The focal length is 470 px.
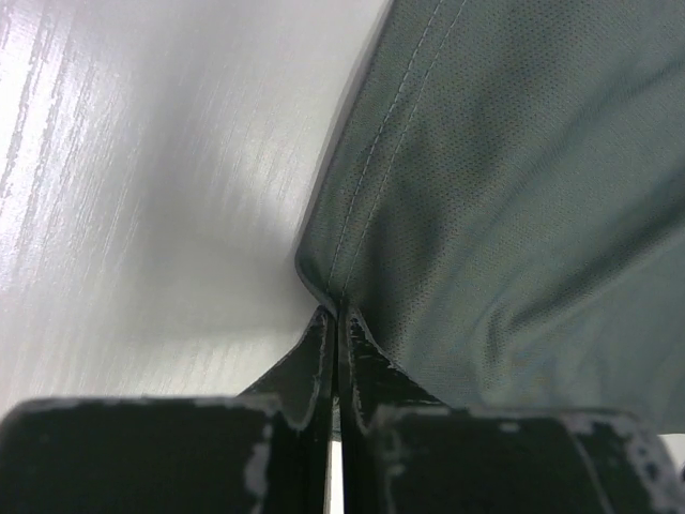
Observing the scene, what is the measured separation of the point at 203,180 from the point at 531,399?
0.575 feet

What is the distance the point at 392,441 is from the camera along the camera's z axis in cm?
3.2

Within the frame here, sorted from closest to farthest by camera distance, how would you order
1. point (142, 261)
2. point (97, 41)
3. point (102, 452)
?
point (102, 452) → point (97, 41) → point (142, 261)

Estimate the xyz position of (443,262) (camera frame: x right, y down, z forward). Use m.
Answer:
(0.034, 0.002, 0.157)

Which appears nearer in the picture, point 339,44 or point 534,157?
point 339,44

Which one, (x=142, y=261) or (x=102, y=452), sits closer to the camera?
(x=102, y=452)

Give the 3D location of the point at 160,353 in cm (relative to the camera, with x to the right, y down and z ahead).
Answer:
(-5.3, 2.8, 13.5)

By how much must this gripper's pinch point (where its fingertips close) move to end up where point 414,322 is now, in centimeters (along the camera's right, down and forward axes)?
(2.7, 0.4, 1.5)

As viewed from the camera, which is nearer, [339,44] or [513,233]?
[339,44]

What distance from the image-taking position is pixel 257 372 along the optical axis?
0.15m

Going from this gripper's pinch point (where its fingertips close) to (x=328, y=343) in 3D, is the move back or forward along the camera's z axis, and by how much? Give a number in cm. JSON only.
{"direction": "back", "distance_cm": 4.1}

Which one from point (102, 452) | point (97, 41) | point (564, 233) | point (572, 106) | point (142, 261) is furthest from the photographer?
point (564, 233)

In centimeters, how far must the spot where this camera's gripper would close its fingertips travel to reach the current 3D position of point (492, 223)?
6.4

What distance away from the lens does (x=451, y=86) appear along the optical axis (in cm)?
13.8

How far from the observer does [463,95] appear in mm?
140

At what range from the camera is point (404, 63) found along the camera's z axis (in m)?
0.13

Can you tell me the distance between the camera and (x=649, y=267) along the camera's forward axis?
0.21 metres

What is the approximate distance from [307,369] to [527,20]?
0.396 feet

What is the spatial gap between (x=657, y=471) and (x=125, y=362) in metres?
0.13

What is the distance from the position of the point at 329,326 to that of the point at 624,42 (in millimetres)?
135

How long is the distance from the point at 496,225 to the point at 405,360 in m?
0.06

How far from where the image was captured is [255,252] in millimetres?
133

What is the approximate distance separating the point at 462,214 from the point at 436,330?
0.149 feet

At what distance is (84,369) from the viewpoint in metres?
0.13

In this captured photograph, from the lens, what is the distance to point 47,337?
0.12 m

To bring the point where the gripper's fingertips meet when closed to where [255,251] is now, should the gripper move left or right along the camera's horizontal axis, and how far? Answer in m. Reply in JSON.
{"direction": "left", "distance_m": 0.023}

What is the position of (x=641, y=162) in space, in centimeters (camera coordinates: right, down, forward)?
(11.9, -3.8, 18.2)
